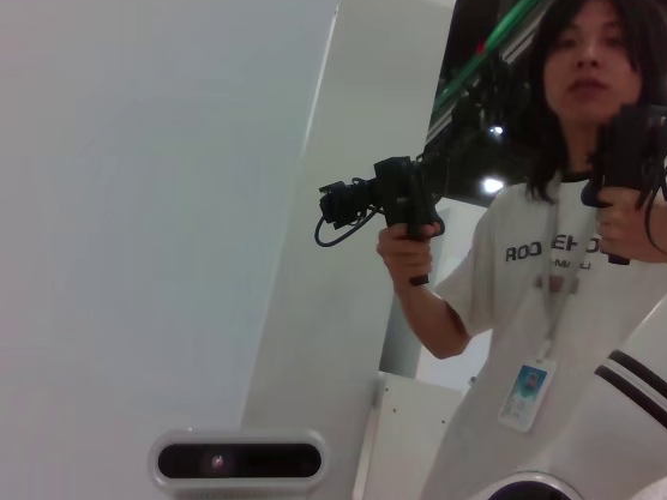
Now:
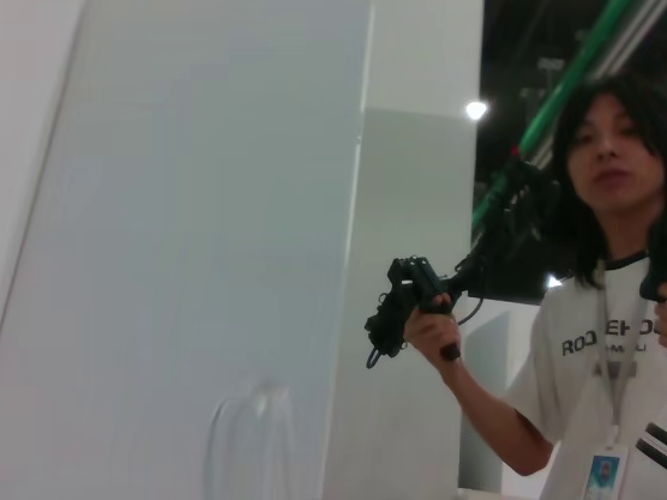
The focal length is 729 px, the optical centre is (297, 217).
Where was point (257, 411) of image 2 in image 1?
[193, 290]
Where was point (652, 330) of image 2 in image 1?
[598, 249]
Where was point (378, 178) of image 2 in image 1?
[343, 58]
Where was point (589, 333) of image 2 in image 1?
[535, 244]
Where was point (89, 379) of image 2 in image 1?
[14, 237]
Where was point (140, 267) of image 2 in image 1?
[80, 124]
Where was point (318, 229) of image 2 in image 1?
[280, 107]
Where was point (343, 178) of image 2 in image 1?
[314, 53]
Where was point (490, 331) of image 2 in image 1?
hidden
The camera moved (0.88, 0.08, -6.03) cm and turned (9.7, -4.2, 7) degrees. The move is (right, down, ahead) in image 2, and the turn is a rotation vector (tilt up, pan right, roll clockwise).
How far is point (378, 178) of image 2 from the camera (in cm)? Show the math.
Match in image 1: (343, 58)
Lens distortion: small
Corrected for the turn = (343, 58) rotated by (-9.7, 4.2, -7) degrees = (383, 175)
Disparity in x = 383 - 378 = 5 px, too small to triangulate
Estimated depth ≈ 216.3 cm
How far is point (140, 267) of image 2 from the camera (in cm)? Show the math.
Match in image 1: (80, 124)
Lens distortion: small
Corrected for the turn = (80, 124) rotated by (-9.7, 4.2, -7) degrees = (136, 272)
Disparity in y = 272 - 267 = 5 px, too small to triangulate
Estimated depth ≈ 87.2 cm
